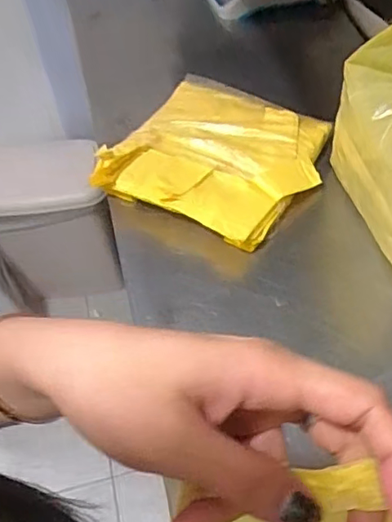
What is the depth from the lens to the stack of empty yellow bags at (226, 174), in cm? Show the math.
Edge pixels: (101, 146), (278, 220)
Real span across the line of sight: about 27.3 cm
Apparent span = sqrt((278 - 101)^2 + (220 - 146)^2) = 192 px
Focal length: about 550 px
Distance = focal length * real span / apparent span = 550 * 27.3 / 192 = 78.2 cm
